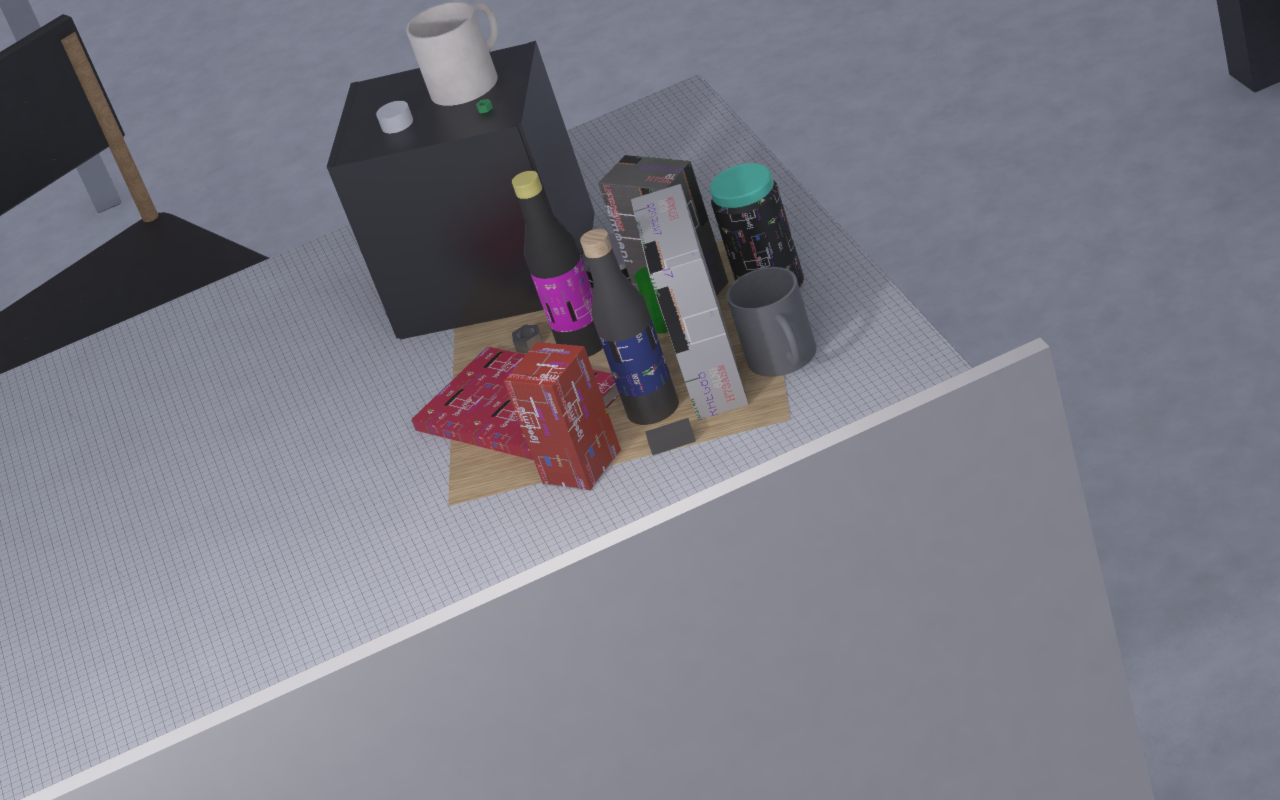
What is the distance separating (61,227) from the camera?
5543mm

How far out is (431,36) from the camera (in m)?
3.064

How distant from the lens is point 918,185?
4.724m

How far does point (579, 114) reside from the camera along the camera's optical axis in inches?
208.73

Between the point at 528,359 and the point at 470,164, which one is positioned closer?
the point at 528,359

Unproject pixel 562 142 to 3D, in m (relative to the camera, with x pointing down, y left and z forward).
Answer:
(-0.312, 0.094, 3.146)

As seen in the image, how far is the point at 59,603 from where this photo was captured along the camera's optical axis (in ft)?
9.490

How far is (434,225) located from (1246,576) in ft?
4.383

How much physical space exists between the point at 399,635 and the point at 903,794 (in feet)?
2.021

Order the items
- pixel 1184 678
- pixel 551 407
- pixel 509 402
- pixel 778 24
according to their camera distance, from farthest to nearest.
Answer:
pixel 778 24 > pixel 1184 678 > pixel 509 402 > pixel 551 407

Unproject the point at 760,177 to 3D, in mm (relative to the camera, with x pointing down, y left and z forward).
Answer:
(-249, -135, 2908)

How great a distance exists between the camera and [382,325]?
10.424 ft

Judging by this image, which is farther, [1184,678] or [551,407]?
[1184,678]

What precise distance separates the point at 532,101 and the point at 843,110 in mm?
2063

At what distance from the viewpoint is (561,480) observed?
279.5 centimetres

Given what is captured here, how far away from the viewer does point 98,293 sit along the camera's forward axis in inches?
168.52

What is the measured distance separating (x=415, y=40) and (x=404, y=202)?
187 millimetres
